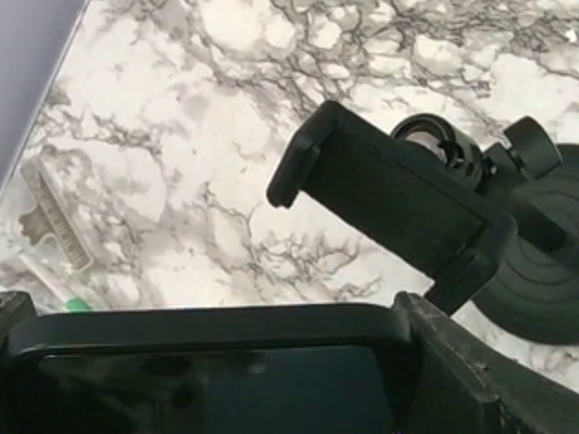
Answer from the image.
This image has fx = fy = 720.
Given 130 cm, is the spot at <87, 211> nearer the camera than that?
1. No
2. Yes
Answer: 2
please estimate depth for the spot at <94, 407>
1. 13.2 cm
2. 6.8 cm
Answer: 1
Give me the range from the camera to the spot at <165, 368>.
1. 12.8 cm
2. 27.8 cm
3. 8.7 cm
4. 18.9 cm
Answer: 1
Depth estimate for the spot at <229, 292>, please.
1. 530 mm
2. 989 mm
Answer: 1
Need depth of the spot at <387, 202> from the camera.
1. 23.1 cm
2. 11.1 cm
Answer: 1
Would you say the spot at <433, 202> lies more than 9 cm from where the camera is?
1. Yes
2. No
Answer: 1
